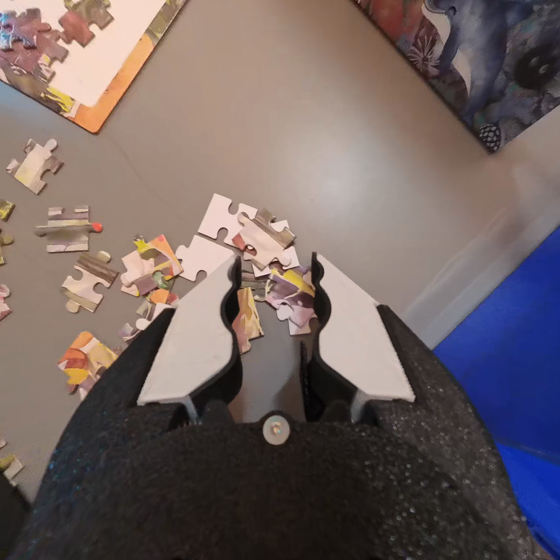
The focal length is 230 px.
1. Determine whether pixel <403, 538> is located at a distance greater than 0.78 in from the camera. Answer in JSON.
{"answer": true}
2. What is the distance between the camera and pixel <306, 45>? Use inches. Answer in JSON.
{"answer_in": 7.1}
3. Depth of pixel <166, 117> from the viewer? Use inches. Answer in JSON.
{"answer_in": 7.1}
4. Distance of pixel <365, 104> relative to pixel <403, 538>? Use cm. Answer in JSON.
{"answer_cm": 22.2}
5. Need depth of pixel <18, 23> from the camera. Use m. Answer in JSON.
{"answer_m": 0.191}
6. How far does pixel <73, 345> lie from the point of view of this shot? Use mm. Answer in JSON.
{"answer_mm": 165}
